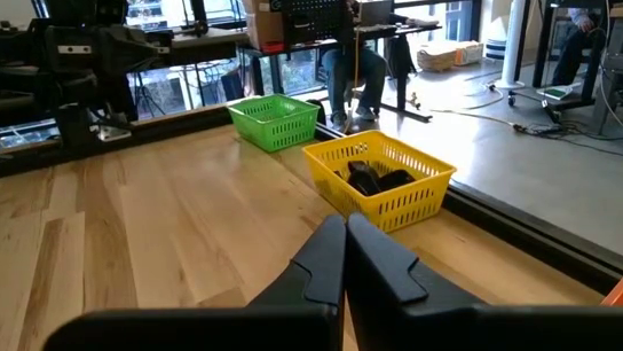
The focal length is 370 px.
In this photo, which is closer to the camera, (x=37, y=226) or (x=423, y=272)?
(x=423, y=272)

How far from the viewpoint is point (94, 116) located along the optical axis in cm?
71.2

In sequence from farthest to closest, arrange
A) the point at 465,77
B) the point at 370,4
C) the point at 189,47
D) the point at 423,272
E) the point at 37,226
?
the point at 465,77, the point at 370,4, the point at 189,47, the point at 37,226, the point at 423,272

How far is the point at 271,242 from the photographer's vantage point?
389mm

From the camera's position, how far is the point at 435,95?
374.3cm

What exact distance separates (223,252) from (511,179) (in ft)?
7.04

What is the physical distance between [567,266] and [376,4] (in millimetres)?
2887

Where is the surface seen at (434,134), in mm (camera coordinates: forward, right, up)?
(2862, 949, 315)

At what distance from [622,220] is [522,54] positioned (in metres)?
2.47

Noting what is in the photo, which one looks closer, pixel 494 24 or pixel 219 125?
pixel 219 125

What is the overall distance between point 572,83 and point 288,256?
12.173ft

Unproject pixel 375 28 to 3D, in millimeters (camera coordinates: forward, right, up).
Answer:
(2772, 479, 1109)

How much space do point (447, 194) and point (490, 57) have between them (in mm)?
5386

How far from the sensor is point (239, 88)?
340.2cm

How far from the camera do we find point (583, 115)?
9.701 ft

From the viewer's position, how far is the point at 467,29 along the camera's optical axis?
16.544 feet

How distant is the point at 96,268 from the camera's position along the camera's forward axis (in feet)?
1.22

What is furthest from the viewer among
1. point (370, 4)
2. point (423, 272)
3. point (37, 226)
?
point (370, 4)

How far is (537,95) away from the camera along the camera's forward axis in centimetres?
323.8

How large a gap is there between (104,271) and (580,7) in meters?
3.39

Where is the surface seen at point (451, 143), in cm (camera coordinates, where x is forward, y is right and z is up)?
(267.2, 101.0, 22.8)

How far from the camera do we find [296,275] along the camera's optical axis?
6.8 cm

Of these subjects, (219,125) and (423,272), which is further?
(219,125)
